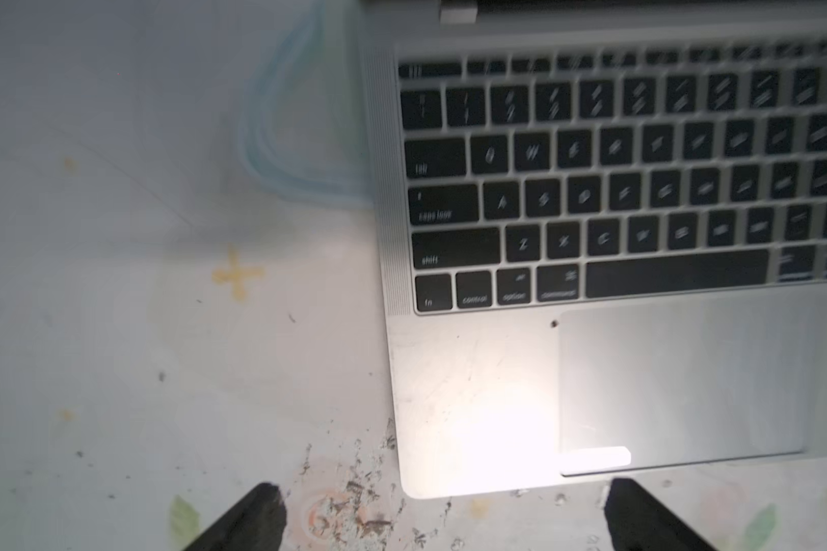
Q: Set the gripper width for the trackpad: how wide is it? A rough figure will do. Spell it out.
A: nine centimetres
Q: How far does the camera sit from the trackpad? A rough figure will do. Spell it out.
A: eighteen centimetres
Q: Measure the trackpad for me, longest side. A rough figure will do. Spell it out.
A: fourteen centimetres
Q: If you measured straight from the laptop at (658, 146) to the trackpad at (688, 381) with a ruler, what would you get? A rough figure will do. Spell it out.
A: eleven centimetres
